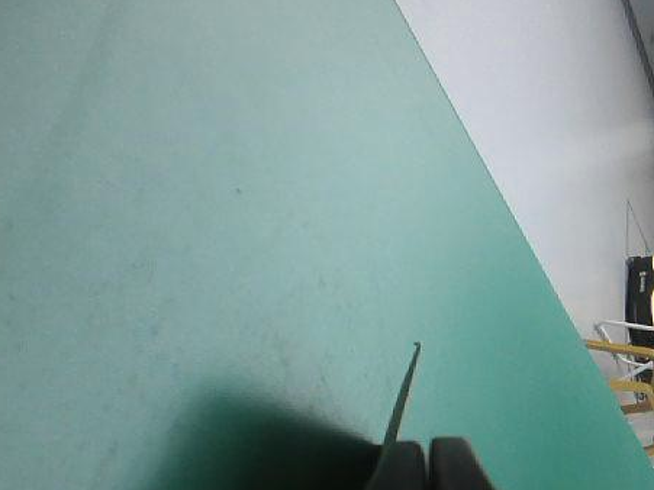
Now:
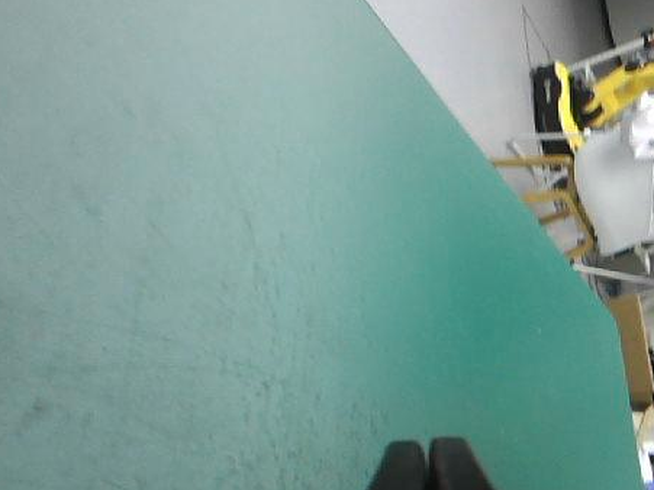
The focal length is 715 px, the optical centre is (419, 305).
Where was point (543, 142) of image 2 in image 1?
[631, 331]
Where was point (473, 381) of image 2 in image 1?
out of view
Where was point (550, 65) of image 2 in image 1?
[647, 257]
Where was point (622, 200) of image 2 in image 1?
out of view
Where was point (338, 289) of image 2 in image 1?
hidden
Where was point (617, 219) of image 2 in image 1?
out of view
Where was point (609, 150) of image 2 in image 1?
out of view
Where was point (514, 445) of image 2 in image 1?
out of view
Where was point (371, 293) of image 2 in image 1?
hidden
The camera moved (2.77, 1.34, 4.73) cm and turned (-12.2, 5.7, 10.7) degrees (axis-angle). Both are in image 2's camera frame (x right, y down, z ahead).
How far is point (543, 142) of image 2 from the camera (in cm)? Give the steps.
Same point in image 1: (631, 331)
Lens distortion: small
Corrected for the turn = (631, 331) rotated by (12.2, -5.7, -10.7) degrees = (546, 146)
Parallax in y = 146 − 142 = 4 px, too small to triangulate
Depth by eye ≈ 472.2 cm
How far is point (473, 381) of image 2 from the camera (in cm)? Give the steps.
Same point in image 1: out of view, so can't triangulate
Depth by eye ≈ 55.0 cm
